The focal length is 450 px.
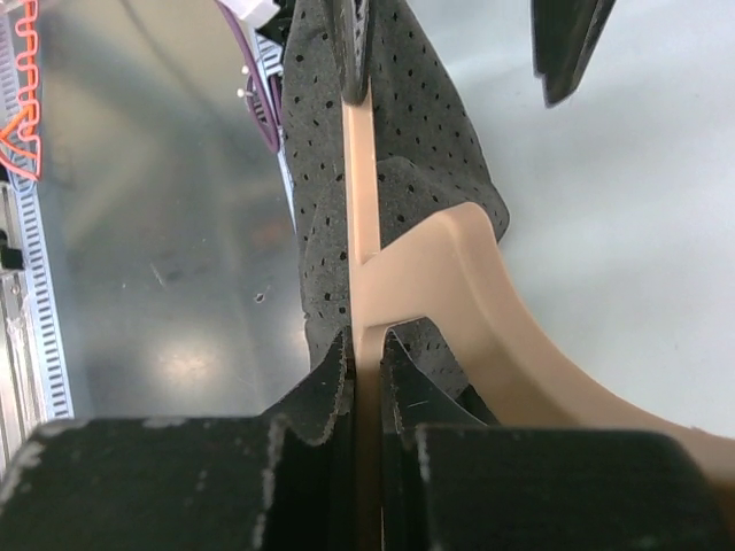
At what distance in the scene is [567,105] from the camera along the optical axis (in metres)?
0.45

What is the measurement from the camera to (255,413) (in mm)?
499

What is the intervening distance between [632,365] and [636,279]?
8.1cm

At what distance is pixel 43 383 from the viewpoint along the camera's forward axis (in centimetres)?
57.3

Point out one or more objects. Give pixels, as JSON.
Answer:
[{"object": "skirt", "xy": [333, 150]}]

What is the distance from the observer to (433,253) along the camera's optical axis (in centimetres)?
8.4

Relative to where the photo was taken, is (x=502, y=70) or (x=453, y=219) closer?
(x=453, y=219)

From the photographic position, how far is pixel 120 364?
54.6 cm

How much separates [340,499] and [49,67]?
2.479 ft

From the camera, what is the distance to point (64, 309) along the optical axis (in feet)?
1.88

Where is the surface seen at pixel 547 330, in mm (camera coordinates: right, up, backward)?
(171, -58, -436)

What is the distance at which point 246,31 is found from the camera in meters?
0.54

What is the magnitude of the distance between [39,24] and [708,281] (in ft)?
2.81

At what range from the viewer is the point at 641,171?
1.400 ft

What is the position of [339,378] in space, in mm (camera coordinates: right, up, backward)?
(-6, -23, -95)

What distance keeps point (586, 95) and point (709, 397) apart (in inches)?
11.99

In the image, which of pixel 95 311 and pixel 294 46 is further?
pixel 95 311

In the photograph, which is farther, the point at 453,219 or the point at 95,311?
the point at 95,311
